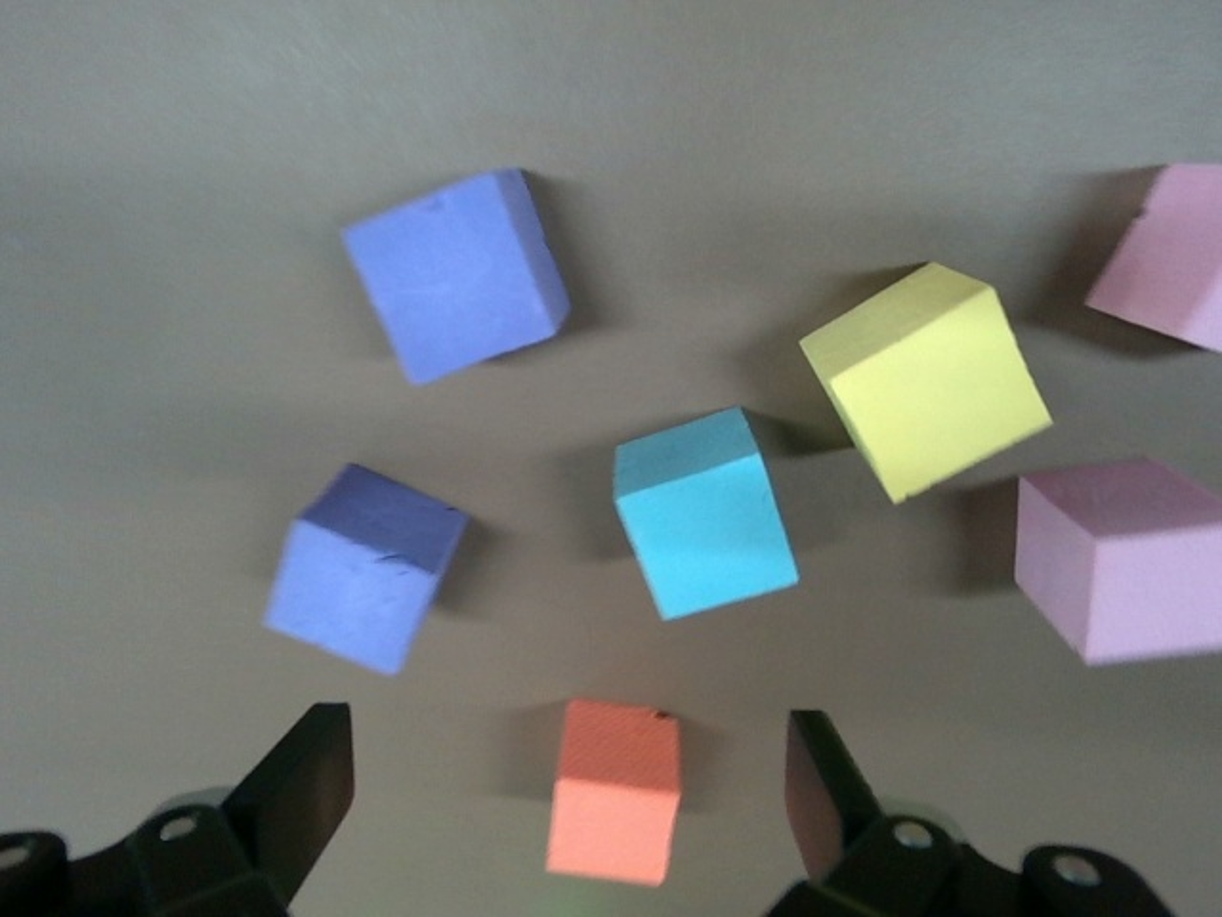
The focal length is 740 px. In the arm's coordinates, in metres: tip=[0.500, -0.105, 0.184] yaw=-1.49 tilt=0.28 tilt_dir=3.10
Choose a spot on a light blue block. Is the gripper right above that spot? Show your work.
Light blue block: pixel (694, 488)
Going straight down, the gripper lands at: (609, 447)
Offset right in the picture ~ 0.035 m
Offset up in the picture ~ 0.004 m
Picture right, in the arm's axes = (cos(yaw), sin(yaw)) = (cos(-1.49), sin(-1.49)) = (0.081, -0.997)
Picture up, in the arm's axes = (-sin(yaw), cos(yaw)) = (0.997, 0.081)
Move = offset right * picture right + offset up * picture up = 0.035 * (0.081, -0.997) + 0.004 * (0.997, 0.081) = (0.007, -0.035) m
Target = tip + move = (0.500, -0.105) + (0.007, -0.035) = (0.507, -0.140) m
Distance to move = sqrt(0.007**2 + (-0.035)**2) = 0.036 m
Lined up (within 0.02 m)? 0.036 >= 0.02, so no
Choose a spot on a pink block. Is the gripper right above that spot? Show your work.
Pink block: pixel (1117, 562)
Going straight down, the gripper lands at: (609, 447)
Offset right in the picture ~ 0.206 m
Offset up in the picture ~ -0.029 m
Picture right, in the arm's axes = (cos(yaw), sin(yaw)) = (cos(-1.49), sin(-1.49)) = (0.081, -0.997)
Picture up, in the arm's axes = (-sin(yaw), cos(yaw)) = (0.997, 0.081)
Move = offset right * picture right + offset up * picture up = 0.206 * (0.081, -0.997) + (-0.029) * (0.997, 0.081) = (-0.012, -0.208) m
Target = tip + move = (0.500, -0.105) + (-0.012, -0.208) = (0.488, -0.313) m
Distance to move = sqrt((-0.012)**2 + (-0.208)**2) = 0.208 m
Lined up (within 0.02 m)? 0.208 >= 0.02, so no
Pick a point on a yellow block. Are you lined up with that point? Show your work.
Yellow block: pixel (923, 373)
Going straight down, the gripper lands at: (609, 447)
Offset right in the picture ~ 0.118 m
Offset up in the picture ~ 0.050 m
Picture right, in the arm's axes = (cos(yaw), sin(yaw)) = (cos(-1.49), sin(-1.49)) = (0.081, -0.997)
Picture up, in the arm's axes = (-sin(yaw), cos(yaw)) = (0.997, 0.081)
Move = offset right * picture right + offset up * picture up = 0.118 * (0.081, -0.997) + 0.050 * (0.997, 0.081) = (0.059, -0.114) m
Target = tip + move = (0.500, -0.105) + (0.059, -0.114) = (0.559, -0.219) m
Distance to move = sqrt(0.059**2 + (-0.114)**2) = 0.128 m
Lined up (within 0.02 m)? 0.128 >= 0.02, so no
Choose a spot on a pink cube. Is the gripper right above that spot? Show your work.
Pink cube: pixel (1159, 281)
Going straight down, the gripper lands at: (609, 447)
Offset right in the picture ~ 0.213 m
Offset up in the picture ~ 0.079 m
Picture right, in the arm's axes = (cos(yaw), sin(yaw)) = (cos(-1.49), sin(-1.49)) = (0.081, -0.997)
Picture up, in the arm's axes = (-sin(yaw), cos(yaw)) = (0.997, 0.081)
Move = offset right * picture right + offset up * picture up = 0.213 * (0.081, -0.997) + 0.079 * (0.997, 0.081) = (0.096, -0.206) m
Target = tip + move = (0.500, -0.105) + (0.096, -0.206) = (0.596, -0.311) m
Distance to move = sqrt(0.096**2 + (-0.206)**2) = 0.227 m
Lined up (within 0.02 m)? 0.227 >= 0.02, so no
